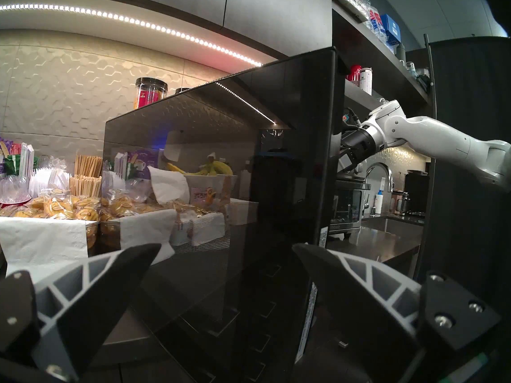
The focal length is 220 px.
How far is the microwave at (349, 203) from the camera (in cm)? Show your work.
Physical size ~ 22.0 cm
Endpoints: (345, 234), (354, 179)
Size in pixels = sqrt((354 - 345)**2 + (234 - 179)**2) = 56 px
Depth = focal length * physical size / size in pixels = 220 * 22.0 / 56 = 86.4 cm
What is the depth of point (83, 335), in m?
0.064
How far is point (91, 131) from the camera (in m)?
0.707
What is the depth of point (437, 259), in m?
0.769
